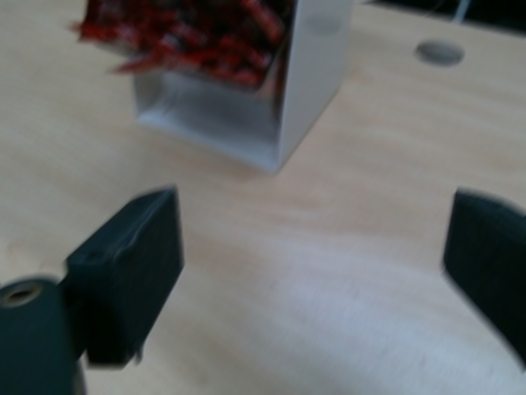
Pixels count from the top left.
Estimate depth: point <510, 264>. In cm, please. 7.5 centimetres
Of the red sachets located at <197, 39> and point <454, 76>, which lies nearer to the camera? the red sachets located at <197, 39>
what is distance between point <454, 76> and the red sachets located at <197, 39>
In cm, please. 26.6 centimetres
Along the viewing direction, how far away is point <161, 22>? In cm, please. 20.1 centimetres
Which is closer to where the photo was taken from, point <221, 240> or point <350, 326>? point <350, 326>
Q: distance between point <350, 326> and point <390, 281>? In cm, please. 3.7 centimetres
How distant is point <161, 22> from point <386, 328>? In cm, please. 21.0 centimetres
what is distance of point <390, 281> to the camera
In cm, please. 20.7 centimetres
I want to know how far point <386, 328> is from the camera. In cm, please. 19.0 centimetres
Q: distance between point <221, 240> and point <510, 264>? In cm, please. 17.5 centimetres
